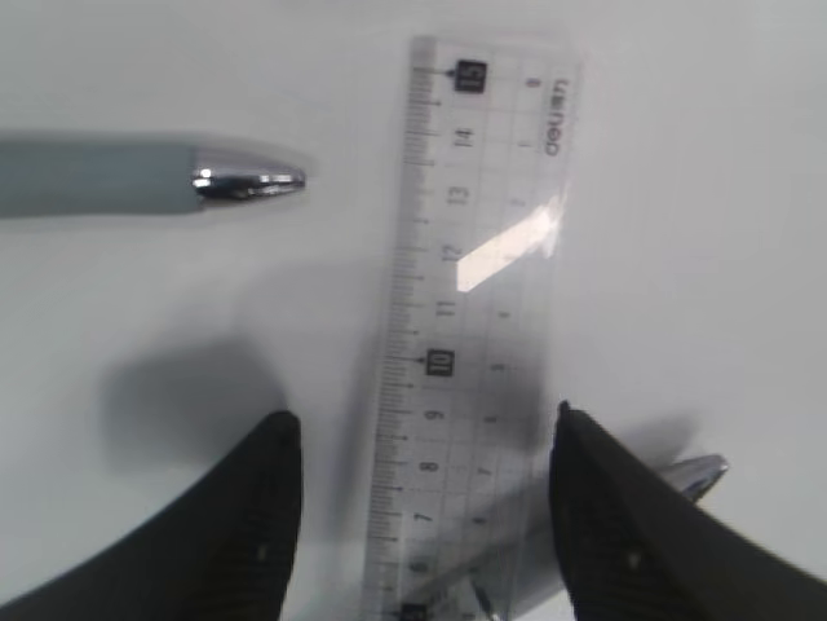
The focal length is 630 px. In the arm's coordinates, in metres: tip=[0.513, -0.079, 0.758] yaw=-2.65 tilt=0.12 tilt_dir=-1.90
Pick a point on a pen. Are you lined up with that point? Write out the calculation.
Pen: pixel (49, 177)
Spot straight below the gripper: (425, 450)
Error right in the picture ≈ -0.058 m
Error up in the picture ≈ 0.054 m
Picture right, in the arm's axes = (cos(yaw), sin(yaw)) = (cos(-2.65), sin(-2.65)) = (-0.882, -0.472)
Picture up, in the arm's axes = (-sin(yaw), cos(yaw)) = (0.472, -0.882)
Move = error right * picture right + error up * picture up = -0.058 * (-0.882, -0.472) + 0.054 * (0.472, -0.882) = (0.077, -0.020) m
Goal = tip + move = (0.513, -0.079) + (0.077, -0.020) = (0.590, -0.099) m
Length of the move = sqrt(0.077^2 + (-0.020)^2) = 0.080 m
Lined up (within 0.02 m)? 0.080 >= 0.02, so no
